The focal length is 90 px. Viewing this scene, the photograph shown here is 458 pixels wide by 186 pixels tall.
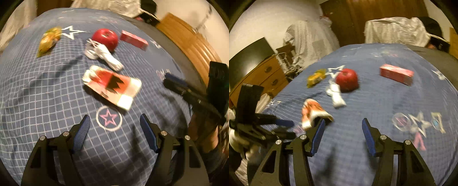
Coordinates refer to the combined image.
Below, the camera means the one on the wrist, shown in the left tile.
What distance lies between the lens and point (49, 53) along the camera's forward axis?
0.490ft

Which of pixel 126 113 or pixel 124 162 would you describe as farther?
pixel 126 113

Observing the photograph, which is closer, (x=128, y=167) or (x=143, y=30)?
(x=128, y=167)

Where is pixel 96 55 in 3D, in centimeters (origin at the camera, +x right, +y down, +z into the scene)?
(-4.4, -9.0, 18.4)

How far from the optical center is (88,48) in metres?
0.18

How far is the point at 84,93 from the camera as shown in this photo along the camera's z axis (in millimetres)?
135

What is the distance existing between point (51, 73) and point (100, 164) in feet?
0.55

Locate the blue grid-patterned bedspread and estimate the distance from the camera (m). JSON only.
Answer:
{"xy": [43, 93], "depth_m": 0.105}

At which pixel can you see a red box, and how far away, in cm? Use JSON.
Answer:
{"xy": [133, 40], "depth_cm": 31.2}

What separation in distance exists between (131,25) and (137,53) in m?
0.50

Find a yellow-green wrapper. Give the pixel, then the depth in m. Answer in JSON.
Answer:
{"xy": [49, 41], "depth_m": 0.137}

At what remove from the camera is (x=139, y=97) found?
173 mm

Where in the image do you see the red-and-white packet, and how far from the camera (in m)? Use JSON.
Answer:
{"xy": [113, 86], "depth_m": 0.128}

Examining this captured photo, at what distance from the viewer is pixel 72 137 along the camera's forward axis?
6.8 centimetres

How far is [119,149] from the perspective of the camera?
0.11 m

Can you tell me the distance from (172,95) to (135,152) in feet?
0.66

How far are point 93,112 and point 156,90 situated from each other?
16.2 centimetres

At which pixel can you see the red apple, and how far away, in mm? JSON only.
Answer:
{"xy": [105, 38], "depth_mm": 180}

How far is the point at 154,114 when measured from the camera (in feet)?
0.54

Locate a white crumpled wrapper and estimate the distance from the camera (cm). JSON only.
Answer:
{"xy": [103, 55], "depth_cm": 17.8}

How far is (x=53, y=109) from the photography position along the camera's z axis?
102 millimetres

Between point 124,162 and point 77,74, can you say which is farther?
point 77,74

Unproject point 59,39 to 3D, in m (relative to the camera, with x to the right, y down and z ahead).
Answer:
(-0.170, -0.169, 0.184)
